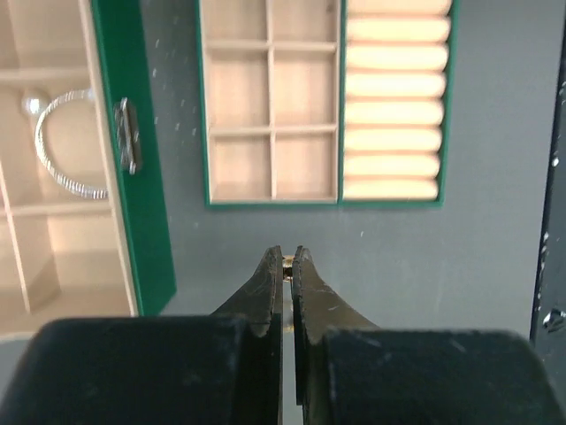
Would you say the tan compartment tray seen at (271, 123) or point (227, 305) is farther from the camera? The tan compartment tray seen at (271, 123).
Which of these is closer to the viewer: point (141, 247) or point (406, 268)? Point (141, 247).
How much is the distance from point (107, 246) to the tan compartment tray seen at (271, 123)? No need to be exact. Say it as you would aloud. One hundred forty-eight millimetres.
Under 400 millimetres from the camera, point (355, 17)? Yes.
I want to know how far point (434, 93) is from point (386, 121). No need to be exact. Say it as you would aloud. Thirty-four millimetres.
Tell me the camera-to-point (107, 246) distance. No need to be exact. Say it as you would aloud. Two hundred forty-nine millimetres.
